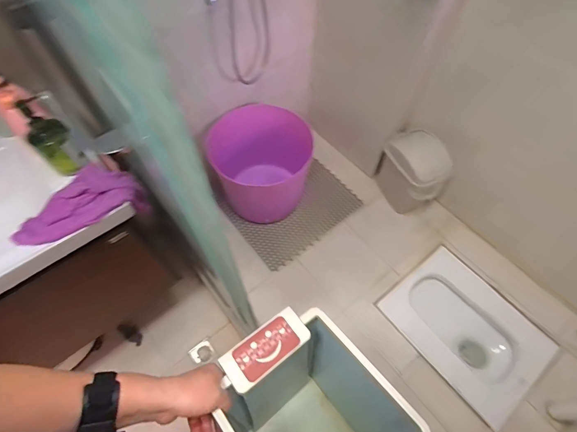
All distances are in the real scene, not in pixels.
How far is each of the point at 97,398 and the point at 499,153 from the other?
1.630 metres

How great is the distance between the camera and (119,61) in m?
0.788

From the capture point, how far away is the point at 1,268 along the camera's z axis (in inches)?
23.72

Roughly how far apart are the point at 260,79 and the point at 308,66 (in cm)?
21.8

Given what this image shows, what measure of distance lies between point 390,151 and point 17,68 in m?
1.270

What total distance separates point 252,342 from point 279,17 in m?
1.103

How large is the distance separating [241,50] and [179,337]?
4.011 feet

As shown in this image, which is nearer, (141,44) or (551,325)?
(141,44)

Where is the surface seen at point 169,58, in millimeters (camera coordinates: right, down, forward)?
(-338, -447, 896)

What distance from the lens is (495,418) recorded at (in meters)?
1.171

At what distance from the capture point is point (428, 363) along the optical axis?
4.037 ft

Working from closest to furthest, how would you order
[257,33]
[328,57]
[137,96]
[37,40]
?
[37,40] → [137,96] → [257,33] → [328,57]

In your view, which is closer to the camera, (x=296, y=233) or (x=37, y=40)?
(x=37, y=40)

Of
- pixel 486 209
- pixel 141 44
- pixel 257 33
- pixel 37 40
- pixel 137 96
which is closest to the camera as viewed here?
pixel 37 40

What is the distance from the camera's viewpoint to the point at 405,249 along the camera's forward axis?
1.449 meters

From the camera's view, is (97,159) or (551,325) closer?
(97,159)

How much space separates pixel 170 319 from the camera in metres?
1.438

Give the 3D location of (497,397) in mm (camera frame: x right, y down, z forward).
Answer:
(785, 684, 1203)

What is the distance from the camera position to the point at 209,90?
119.3cm

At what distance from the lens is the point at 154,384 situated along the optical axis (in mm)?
393

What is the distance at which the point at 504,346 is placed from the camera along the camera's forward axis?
4.204 ft

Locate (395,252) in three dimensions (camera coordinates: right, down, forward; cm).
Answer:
(48.3, 16.3, 144.2)

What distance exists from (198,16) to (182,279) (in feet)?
3.228
